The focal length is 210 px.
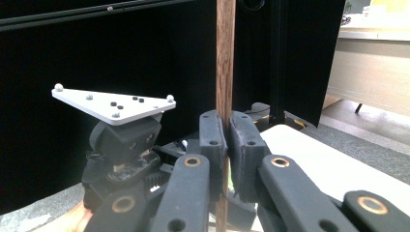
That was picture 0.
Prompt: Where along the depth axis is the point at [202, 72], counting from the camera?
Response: 143.0 centimetres

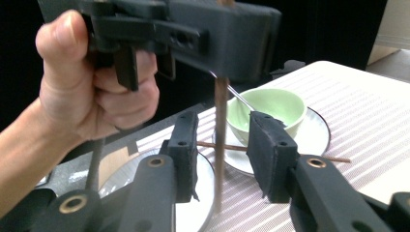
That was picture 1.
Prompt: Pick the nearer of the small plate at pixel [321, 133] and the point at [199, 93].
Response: the small plate at pixel [321, 133]

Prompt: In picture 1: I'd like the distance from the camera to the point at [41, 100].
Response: 15.6 centimetres

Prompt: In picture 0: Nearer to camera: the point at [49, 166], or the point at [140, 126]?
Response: the point at [140, 126]

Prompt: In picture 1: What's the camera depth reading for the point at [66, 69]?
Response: 12.4 centimetres

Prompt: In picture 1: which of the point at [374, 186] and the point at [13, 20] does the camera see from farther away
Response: the point at [13, 20]

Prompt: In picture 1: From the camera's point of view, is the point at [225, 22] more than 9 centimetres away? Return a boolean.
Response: false

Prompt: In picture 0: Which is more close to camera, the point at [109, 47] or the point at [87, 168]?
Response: the point at [87, 168]

